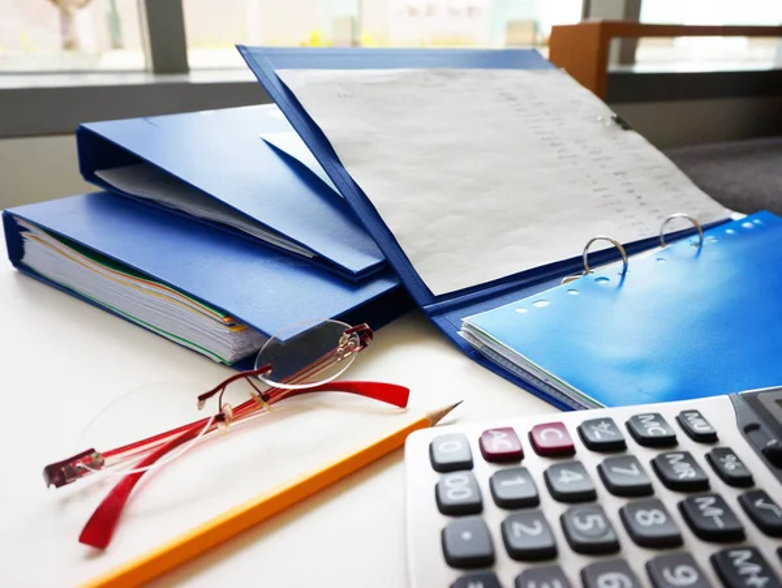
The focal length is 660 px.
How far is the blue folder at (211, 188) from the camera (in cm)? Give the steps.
Edges: (77, 143), (383, 256)
Actual span ≈ 23.7 cm
Apparent span = sqrt((383 - 77)^2 + (256 - 143)^2) = 326 px
Depth = focal length * actual span / apparent span = 660 * 23.7 / 326 = 48.0 cm
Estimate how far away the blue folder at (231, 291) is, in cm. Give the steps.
Edges: (2, 213), (388, 322)
Actual span ≈ 24.7 cm
Apparent span = sqrt((388 - 2)^2 + (322 - 213)^2) = 401 px
Depth = focal length * actual span / apparent span = 660 * 24.7 / 401 = 40.7 cm
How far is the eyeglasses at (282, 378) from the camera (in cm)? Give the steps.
Edges: (45, 484), (373, 330)
Actual span ≈ 17.4 cm
Apparent span = sqrt((373 - 45)^2 + (484 - 330)^2) = 362 px
Depth = focal length * actual span / apparent span = 660 * 17.4 / 362 = 31.7 cm
